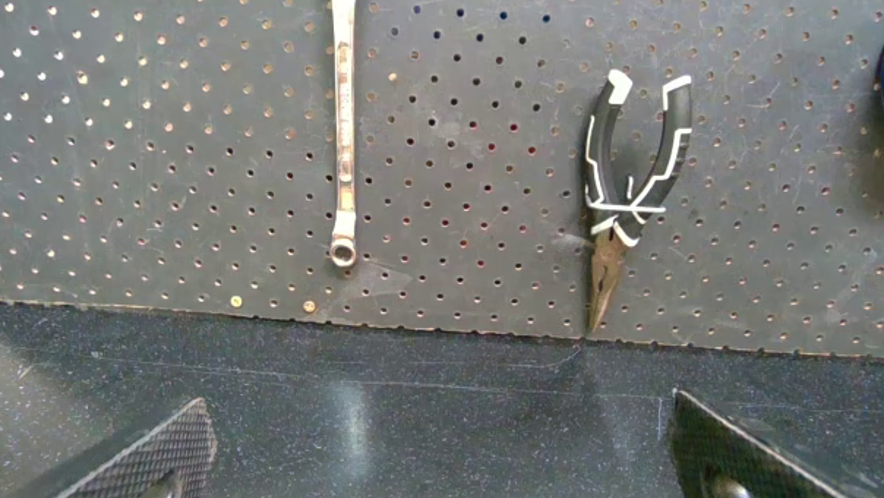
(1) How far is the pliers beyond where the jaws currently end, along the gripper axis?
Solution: 19.8 cm
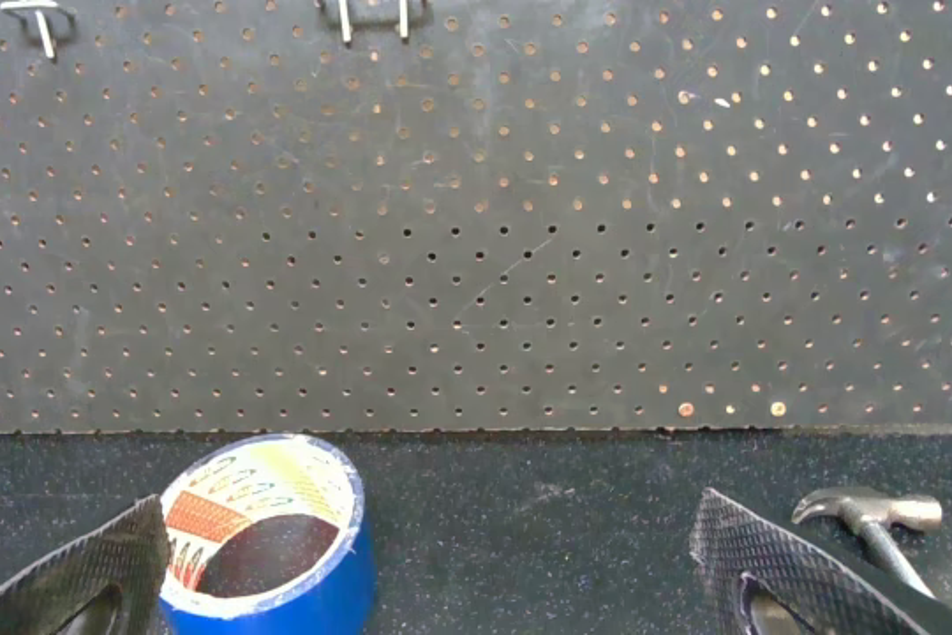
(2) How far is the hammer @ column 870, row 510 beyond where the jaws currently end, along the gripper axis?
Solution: 12.0 cm
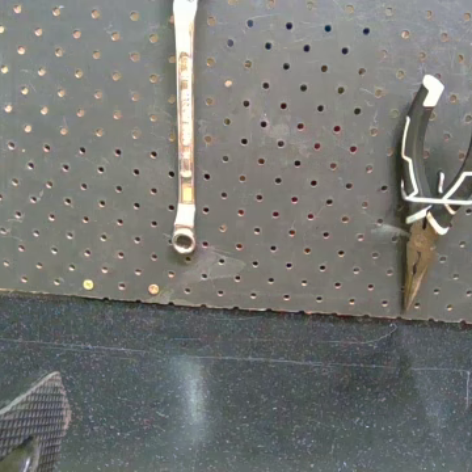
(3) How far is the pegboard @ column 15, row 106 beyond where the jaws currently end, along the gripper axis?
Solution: 22.7 cm
